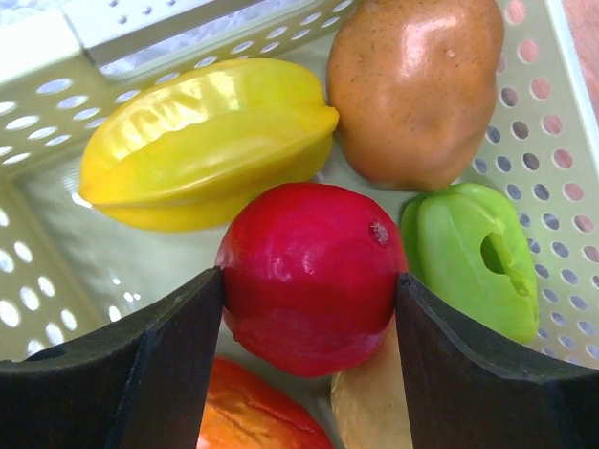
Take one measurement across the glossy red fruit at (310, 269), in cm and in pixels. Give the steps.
Physical size ≈ 6.6 cm
Edge pixels: (274, 365), (341, 188)
Size in the image = sqrt((341 - 274)^2 + (365 - 188)^2) = 189 px
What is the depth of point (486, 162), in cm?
19.9
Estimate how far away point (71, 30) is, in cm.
9.6
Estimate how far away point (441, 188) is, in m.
0.184
